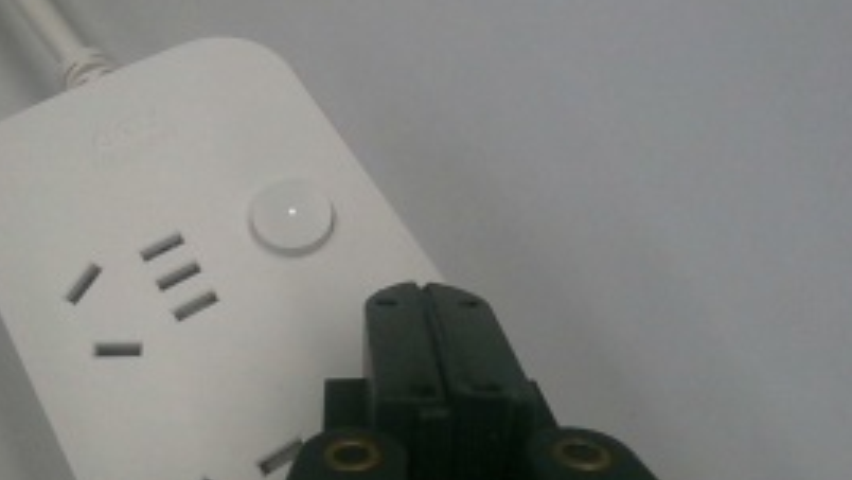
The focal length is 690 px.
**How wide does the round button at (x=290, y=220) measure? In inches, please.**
0.6 inches

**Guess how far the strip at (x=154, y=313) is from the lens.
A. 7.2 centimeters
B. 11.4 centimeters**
B.

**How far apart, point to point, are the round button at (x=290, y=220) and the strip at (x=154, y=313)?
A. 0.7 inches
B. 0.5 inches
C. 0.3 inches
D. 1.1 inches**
D.

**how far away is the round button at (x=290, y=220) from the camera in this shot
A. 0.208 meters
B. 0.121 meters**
B.

